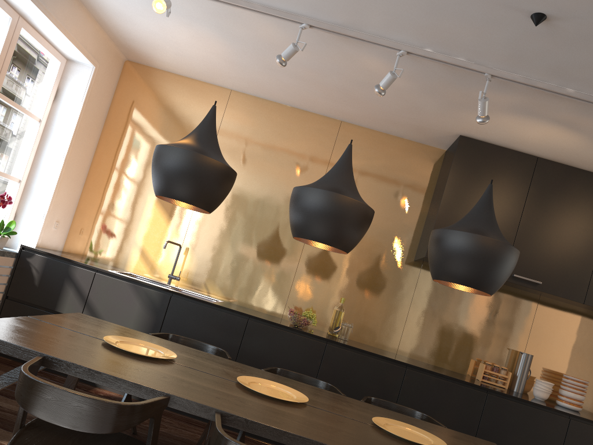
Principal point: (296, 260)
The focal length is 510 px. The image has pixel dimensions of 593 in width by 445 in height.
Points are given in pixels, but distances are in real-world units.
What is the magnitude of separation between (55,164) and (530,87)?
3.67 meters

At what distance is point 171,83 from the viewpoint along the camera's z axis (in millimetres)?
4820

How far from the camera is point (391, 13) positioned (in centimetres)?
283

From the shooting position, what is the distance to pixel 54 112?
171 inches

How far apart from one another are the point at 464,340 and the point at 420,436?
231 centimetres

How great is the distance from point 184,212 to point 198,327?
1.27 metres

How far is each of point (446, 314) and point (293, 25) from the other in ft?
8.99

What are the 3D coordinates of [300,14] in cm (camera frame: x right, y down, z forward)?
(3, -150, 312)

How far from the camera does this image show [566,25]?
2499 millimetres

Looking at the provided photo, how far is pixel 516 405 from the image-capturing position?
382 centimetres

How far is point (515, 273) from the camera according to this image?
13.5 feet

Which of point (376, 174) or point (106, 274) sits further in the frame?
point (376, 174)

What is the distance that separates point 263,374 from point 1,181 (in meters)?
49.8

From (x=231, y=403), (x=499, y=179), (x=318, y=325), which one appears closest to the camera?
(x=231, y=403)

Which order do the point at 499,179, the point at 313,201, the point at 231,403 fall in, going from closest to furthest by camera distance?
the point at 231,403 < the point at 313,201 < the point at 499,179

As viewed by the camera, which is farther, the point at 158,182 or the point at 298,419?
the point at 158,182

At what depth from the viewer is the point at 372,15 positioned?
9.55 ft

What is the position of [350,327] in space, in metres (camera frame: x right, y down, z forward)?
(0.46, 0.56, 4.31)

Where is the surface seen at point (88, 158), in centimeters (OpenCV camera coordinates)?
(-192, -95, 473)

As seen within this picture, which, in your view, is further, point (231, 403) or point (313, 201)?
point (313, 201)

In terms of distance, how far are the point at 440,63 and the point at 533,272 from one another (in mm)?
1915

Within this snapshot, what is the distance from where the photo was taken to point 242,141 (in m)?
4.76

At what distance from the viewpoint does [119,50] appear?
466 cm
